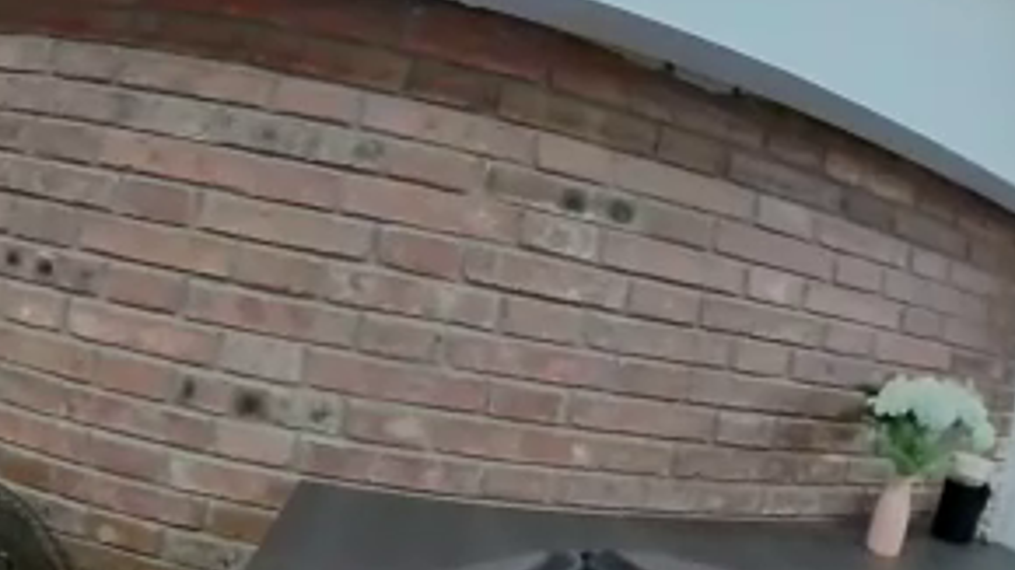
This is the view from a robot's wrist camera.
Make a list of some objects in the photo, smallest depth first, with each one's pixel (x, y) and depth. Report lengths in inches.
- white flower bouquet: [918, 424], 26.2 in
- pink vase: [890, 515], 28.4 in
- black cup: [960, 508], 30.8 in

